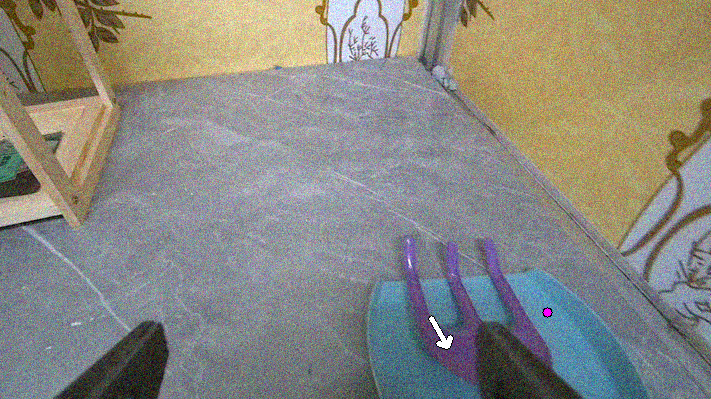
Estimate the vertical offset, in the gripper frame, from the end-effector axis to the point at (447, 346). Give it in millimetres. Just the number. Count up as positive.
-96
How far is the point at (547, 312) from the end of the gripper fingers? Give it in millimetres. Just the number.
198
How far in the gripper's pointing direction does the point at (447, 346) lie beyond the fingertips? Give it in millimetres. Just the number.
65
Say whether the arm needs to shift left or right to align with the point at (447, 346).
right
